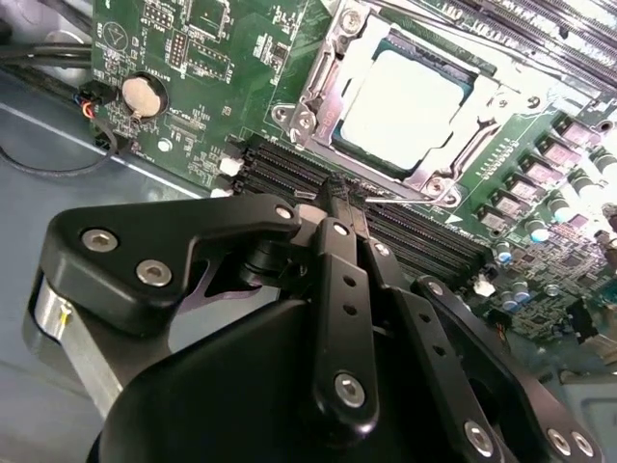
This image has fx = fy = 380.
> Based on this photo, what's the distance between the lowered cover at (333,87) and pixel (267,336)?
Roughly 0.123 m.
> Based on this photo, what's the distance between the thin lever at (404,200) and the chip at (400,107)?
Roughly 0.051 m.
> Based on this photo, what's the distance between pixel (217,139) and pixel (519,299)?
Roughly 0.187 m.
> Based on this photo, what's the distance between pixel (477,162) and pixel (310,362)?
Roughly 0.147 m.
